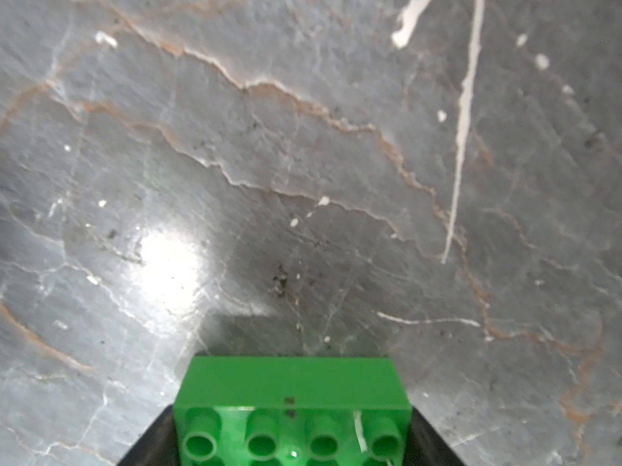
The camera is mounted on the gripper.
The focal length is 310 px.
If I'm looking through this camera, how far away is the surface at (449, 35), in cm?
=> 7.4 centimetres
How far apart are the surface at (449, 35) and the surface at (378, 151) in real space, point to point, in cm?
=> 2.8 centimetres
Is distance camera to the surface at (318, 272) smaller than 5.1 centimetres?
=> No
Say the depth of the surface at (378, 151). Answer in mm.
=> 81 millimetres
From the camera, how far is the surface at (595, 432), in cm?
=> 11.5 centimetres
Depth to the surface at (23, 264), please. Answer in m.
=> 0.083 metres
